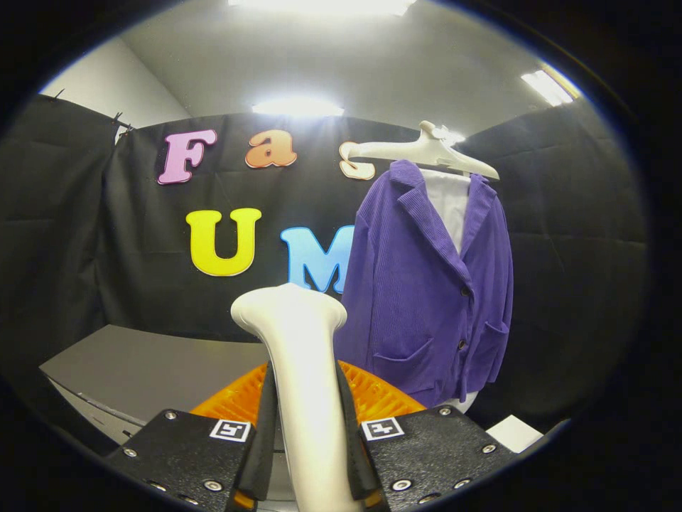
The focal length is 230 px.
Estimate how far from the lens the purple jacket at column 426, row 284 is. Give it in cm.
~34.3 centimetres
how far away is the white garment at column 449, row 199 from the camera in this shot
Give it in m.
~0.370 metres
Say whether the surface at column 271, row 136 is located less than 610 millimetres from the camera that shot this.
no
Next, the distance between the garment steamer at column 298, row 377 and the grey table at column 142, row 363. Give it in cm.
~41.1 centimetres
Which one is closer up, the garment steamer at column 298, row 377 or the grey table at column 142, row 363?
the garment steamer
